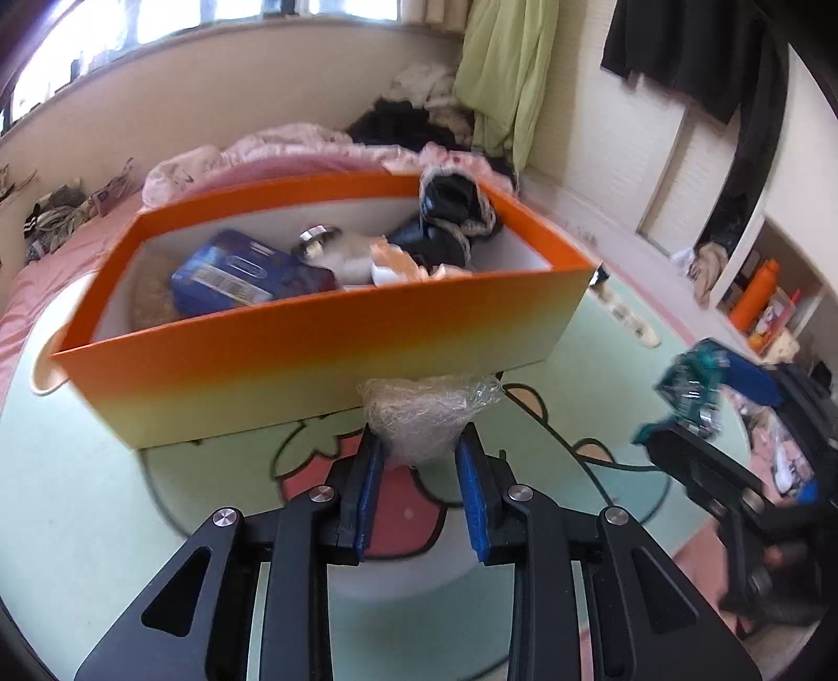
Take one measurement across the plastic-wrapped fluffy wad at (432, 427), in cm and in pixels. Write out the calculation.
True span ≈ 3.1 cm
Endpoints: (430, 377), (434, 460)
Span in the image = sqrt((434 - 430)^2 + (460 - 377)^2) = 83 px
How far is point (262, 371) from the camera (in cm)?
10.1
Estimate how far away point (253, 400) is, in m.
0.112
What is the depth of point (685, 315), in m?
0.631
